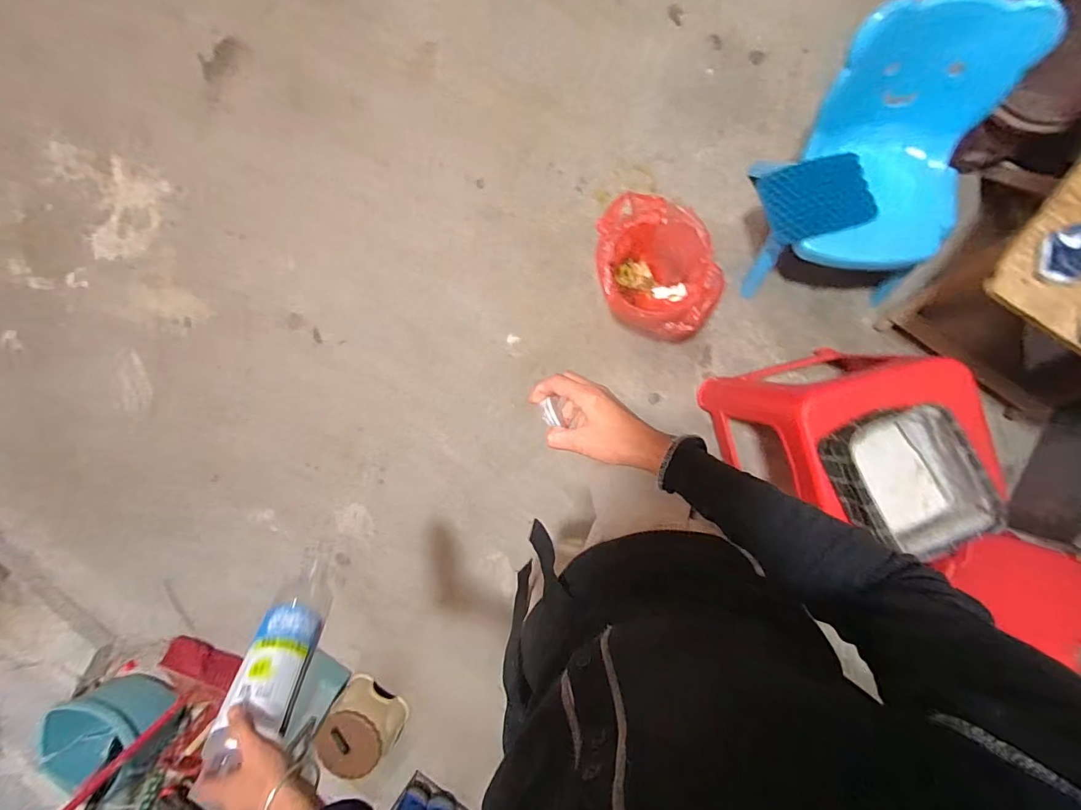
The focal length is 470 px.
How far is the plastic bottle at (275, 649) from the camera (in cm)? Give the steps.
Edge pixels: (327, 553), (225, 772)
Actual span: about 32.5 cm
Apparent span = sqrt((327 - 225)^2 + (772 - 553)^2) = 242 px
Distance = focal length * actual span / apparent span = 470 * 32.5 / 242 = 63.1 cm
